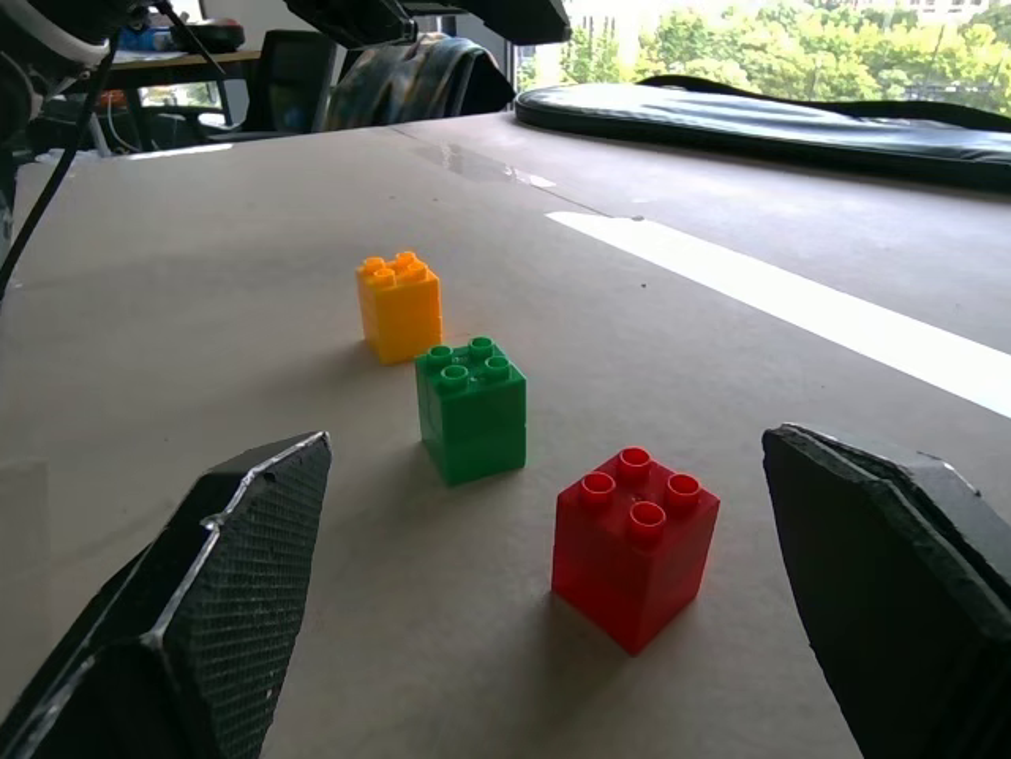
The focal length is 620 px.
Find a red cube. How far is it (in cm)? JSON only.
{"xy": [634, 525], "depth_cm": 14.8}
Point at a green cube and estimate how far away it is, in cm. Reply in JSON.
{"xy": [471, 391], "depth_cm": 20.6}
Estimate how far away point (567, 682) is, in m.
0.155
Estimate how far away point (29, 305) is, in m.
0.343
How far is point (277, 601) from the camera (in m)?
0.079
